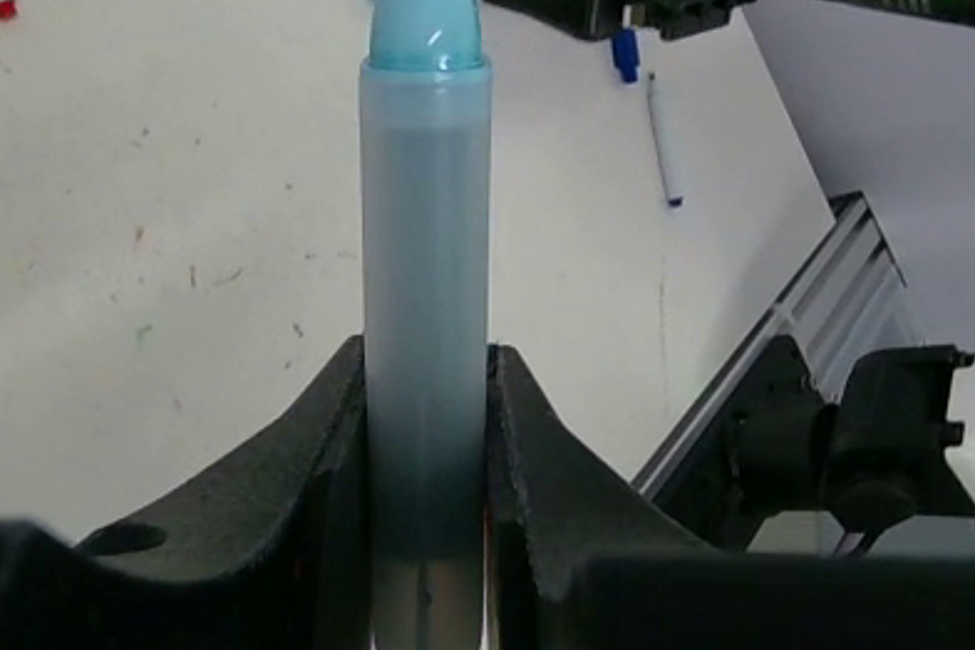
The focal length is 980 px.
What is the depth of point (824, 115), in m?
0.773
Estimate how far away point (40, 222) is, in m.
0.354
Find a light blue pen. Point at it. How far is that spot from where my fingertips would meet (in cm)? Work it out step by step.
Where the fingertips would meet: at (439, 362), depth ≈ 14.9 cm
Light blue pen: at (422, 78), depth ≈ 10.0 cm
Ahead = object depth − fingertip depth = 10.0 − 14.9 = -4.9 cm
Right of the fingertips ≈ 0.0 cm
Down from the fingertips ≈ -3.5 cm
Total distance = √(ahead² + right² + down²) = √((-4.9)² + 0.0² + (-3.5)²) = 6.0 cm
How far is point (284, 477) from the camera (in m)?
0.090
